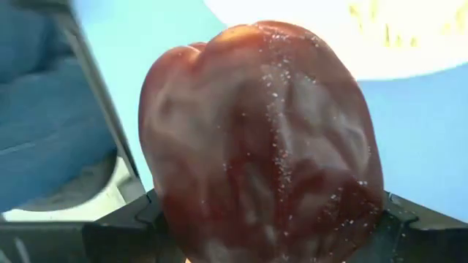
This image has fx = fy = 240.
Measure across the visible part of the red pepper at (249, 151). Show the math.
Physical span: about 6.9 cm
Opposite edges: (151, 173), (372, 125)
Span in pixels = sqrt((372 - 151)^2 + (173 - 125)^2) = 226 px
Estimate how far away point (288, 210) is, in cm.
6.2
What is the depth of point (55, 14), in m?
0.25
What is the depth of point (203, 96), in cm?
6.4
